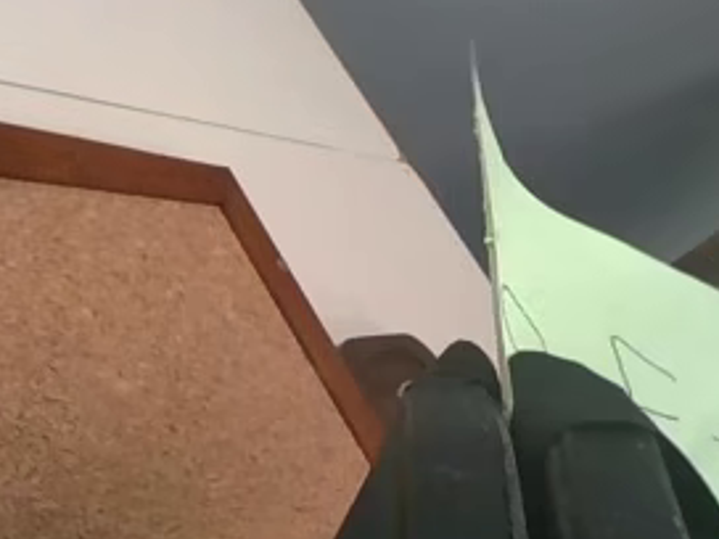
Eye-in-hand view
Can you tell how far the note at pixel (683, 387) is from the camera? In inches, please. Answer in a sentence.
Seen from the camera, the note at pixel (683, 387) lies at a depth of 5.5 in.
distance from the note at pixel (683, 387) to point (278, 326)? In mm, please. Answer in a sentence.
Taking depth into account, the note at pixel (683, 387) and point (278, 326) are 210 mm apart.
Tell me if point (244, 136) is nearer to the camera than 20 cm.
No
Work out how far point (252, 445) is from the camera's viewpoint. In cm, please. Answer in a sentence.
Point (252, 445) is at a depth of 28.3 cm.
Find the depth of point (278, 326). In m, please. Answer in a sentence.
Point (278, 326) appears at a camera distance of 0.338 m.
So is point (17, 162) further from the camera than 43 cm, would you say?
No
